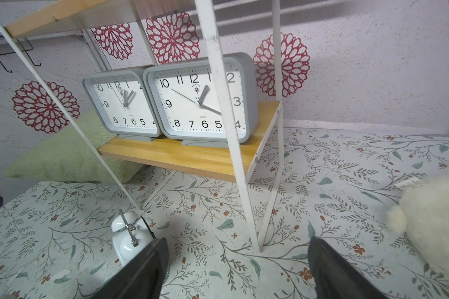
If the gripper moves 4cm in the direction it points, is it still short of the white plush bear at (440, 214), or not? Yes.
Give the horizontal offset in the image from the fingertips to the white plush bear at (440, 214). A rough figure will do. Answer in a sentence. To line the gripper up with the white plush bear at (440, 214), it needs to move 10in to the right.
